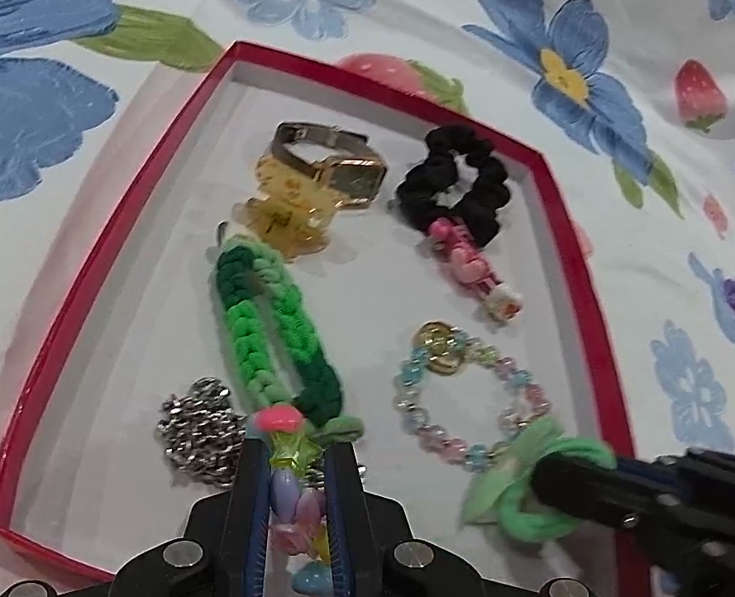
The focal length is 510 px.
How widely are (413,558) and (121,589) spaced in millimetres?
48

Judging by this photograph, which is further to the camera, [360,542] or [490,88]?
[490,88]

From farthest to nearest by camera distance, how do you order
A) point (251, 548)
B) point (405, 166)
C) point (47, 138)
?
point (405, 166) > point (47, 138) > point (251, 548)

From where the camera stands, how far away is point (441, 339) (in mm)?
212

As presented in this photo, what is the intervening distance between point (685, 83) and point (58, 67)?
0.754 m

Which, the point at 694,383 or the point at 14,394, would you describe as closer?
the point at 14,394

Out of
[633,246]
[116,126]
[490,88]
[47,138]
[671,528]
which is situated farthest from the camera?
[490,88]

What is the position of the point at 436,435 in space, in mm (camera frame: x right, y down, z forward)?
(27, 51, 185)

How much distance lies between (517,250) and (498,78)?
0.218 m

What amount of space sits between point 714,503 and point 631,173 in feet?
1.378

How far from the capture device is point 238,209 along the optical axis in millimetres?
214

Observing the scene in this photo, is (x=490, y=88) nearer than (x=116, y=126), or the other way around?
(x=116, y=126)

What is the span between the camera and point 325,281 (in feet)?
0.698

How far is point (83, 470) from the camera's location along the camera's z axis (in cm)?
12.4

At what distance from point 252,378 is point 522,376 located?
11.8 cm

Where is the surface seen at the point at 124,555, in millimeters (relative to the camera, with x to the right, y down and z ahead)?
(-64, 69, 113)

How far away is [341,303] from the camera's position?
20.8 cm

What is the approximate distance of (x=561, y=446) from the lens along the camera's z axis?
0.547ft

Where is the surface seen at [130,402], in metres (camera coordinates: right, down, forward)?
(-0.073, 0.032, 0.144)

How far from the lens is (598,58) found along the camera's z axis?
55.0 centimetres

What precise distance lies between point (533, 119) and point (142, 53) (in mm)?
317

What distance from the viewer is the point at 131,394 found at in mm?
146

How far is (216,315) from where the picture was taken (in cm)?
17.8
